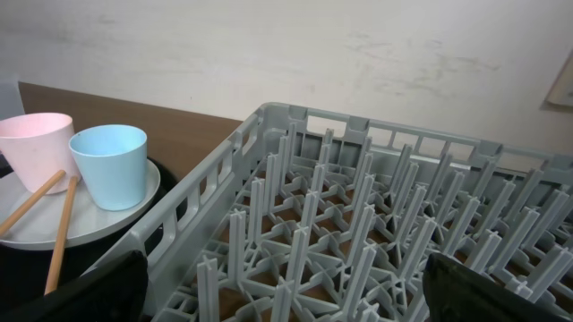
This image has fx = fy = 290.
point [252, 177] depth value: 418 millimetres.
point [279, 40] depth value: 566 millimetres.
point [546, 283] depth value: 261 millimetres.
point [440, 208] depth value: 354 millimetres.
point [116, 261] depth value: 82 millimetres.
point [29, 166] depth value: 328 millimetres.
